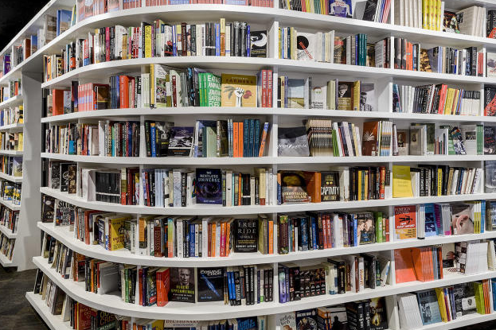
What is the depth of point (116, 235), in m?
2.594
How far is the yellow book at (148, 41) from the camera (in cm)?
245.7
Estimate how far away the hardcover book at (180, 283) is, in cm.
249.0
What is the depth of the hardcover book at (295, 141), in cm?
258.4
